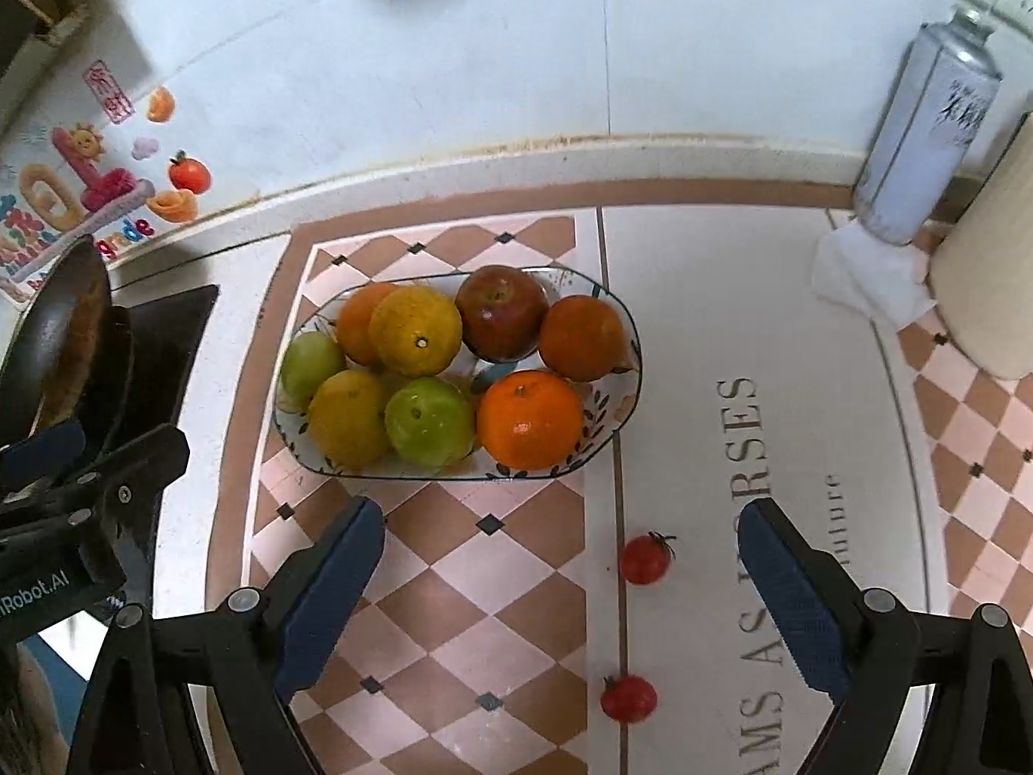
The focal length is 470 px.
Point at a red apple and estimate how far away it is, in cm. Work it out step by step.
Position in the image: (501, 312)
Endpoints: (481, 360), (515, 268)
Span in pixels = √((515 - 481)² + (360 - 268)²) = 98 px
Real span ≈ 6.4 cm
Depth = focal length × real span / span in pixels = 470 × 6.4 / 98 = 30.7 cm
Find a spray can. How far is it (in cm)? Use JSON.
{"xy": [927, 132], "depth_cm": 24.8}
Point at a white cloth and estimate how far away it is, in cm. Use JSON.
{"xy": [865, 276], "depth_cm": 33.0}
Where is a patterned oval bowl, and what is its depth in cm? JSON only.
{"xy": [616, 415], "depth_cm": 29.2}
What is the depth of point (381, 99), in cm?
33.1
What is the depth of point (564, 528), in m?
0.29
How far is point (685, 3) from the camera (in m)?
0.26
